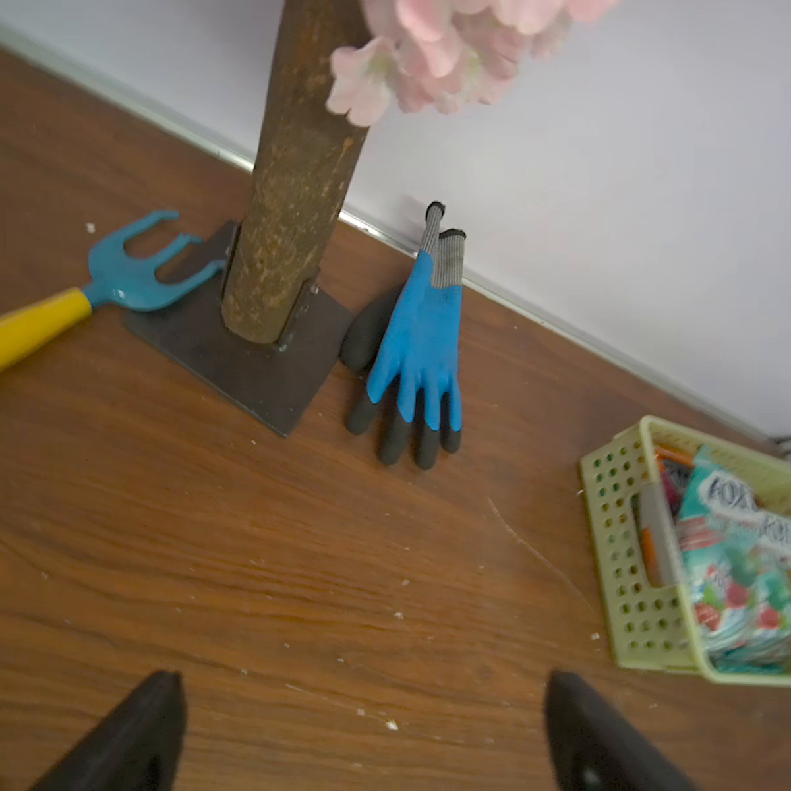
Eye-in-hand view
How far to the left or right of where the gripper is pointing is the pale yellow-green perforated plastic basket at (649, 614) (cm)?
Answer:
24.6cm to the right.
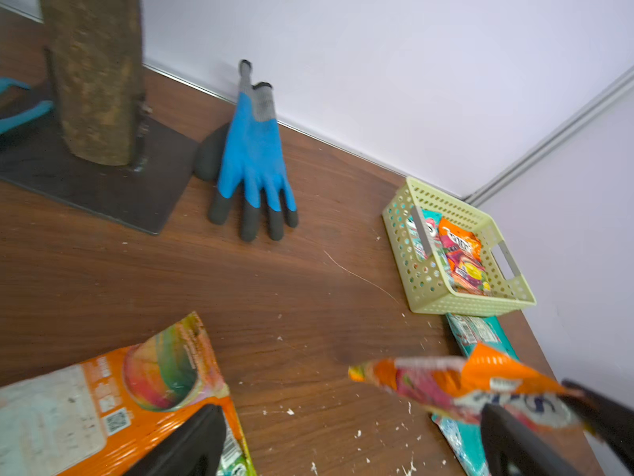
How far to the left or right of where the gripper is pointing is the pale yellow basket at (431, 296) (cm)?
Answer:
12.1cm to the right.
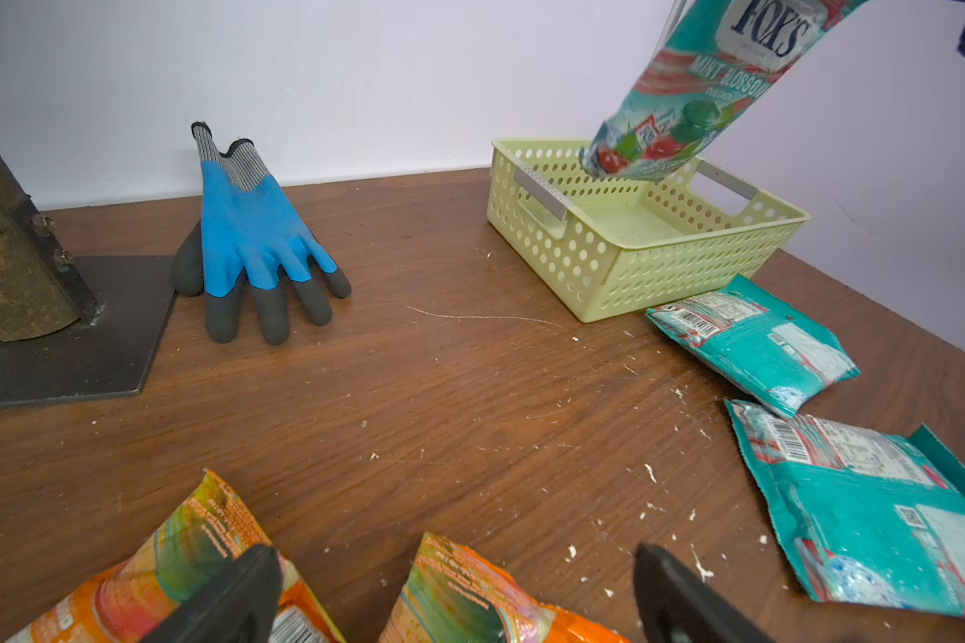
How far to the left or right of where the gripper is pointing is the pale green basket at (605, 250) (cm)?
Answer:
12.4cm to the right.
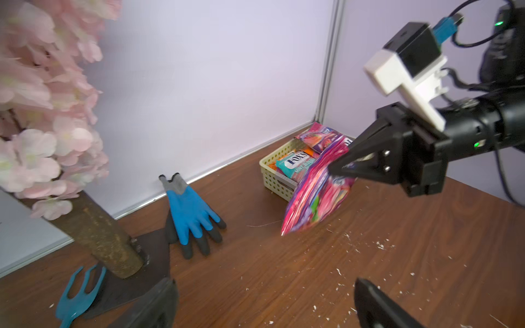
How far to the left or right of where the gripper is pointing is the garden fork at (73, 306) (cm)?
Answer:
34.0cm to the left.
